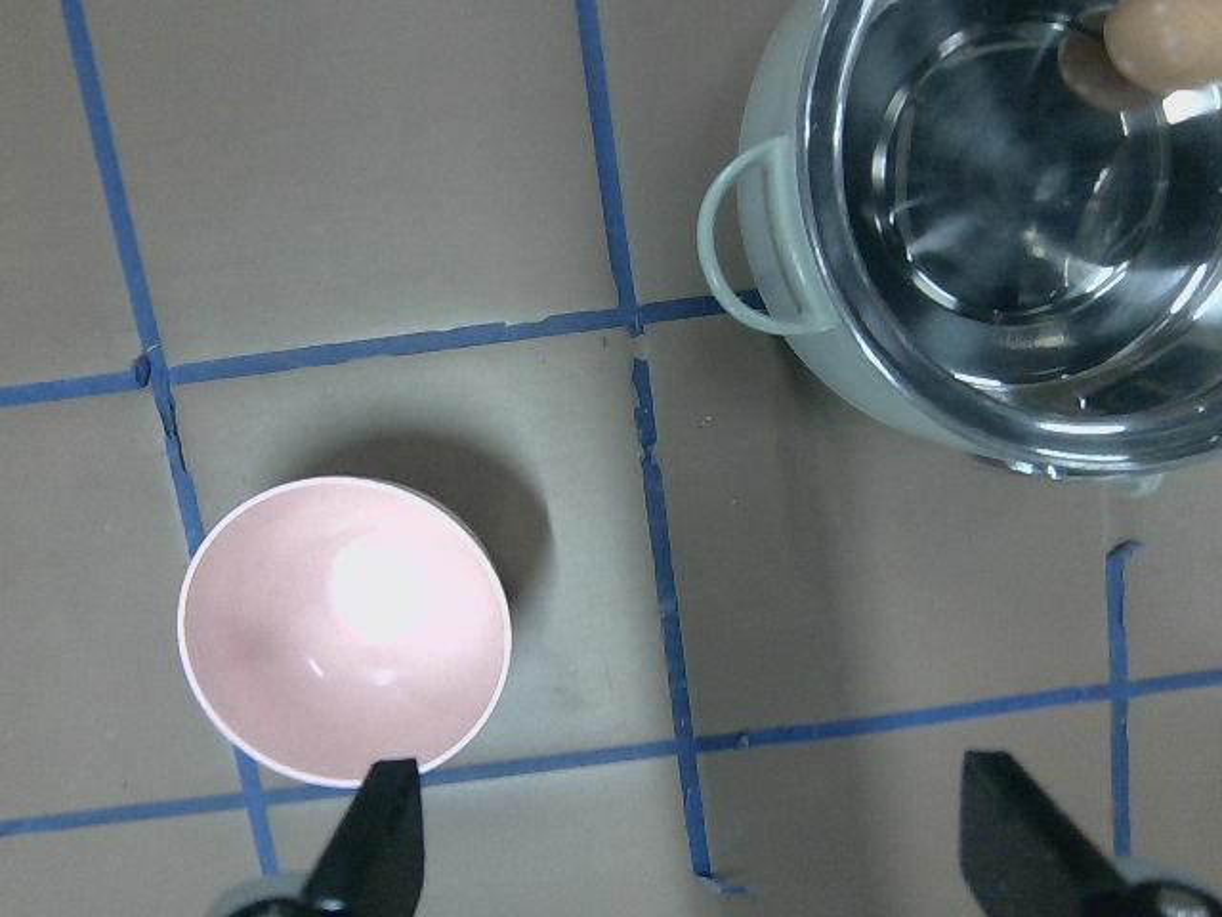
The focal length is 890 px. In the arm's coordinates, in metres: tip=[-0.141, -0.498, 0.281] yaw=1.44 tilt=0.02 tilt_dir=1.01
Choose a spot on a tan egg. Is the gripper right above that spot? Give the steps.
Tan egg: pixel (1165, 42)
Where the gripper would land: (632, 501)
Error right in the image ~ 0.216 m
Error up in the image ~ 0.198 m
Image right, in the arm's axes = (cos(yaw), sin(yaw)) = (cos(1.44), sin(1.44)) = (0.130, 0.991)
Image up, in the arm's axes = (-sin(yaw), cos(yaw)) = (-0.991, 0.130)
Move = error right * image right + error up * image up = 0.216 * (0.130, 0.991) + 0.198 * (-0.991, 0.130) = (-0.168, 0.240) m
Goal = tip + move = (-0.141, -0.498) + (-0.168, 0.240) = (-0.309, -0.258) m
Length of the move = sqrt((-0.168)**2 + 0.240**2) = 0.293 m
Lined up (within 0.02 m)? 0.293 >= 0.02, so no
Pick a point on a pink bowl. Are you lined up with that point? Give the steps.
Pink bowl: pixel (346, 610)
Where the gripper would land: (632, 501)
Error right in the image ~ -0.150 m
Error up in the image ~ -0.054 m
Image right, in the arm's axes = (cos(yaw), sin(yaw)) = (cos(1.44), sin(1.44)) = (0.130, 0.991)
Image up, in the arm's axes = (-sin(yaw), cos(yaw)) = (-0.991, 0.130)
Move = error right * image right + error up * image up = -0.150 * (0.130, 0.991) + (-0.054) * (-0.991, 0.130) = (0.034, -0.156) m
Goal = tip + move = (-0.141, -0.498) + (0.034, -0.156) = (-0.107, -0.654) m
Length of the move = sqrt(0.034**2 + (-0.156)**2) = 0.160 m
Lined up (within 0.02 m)? 0.160 >= 0.02, so no
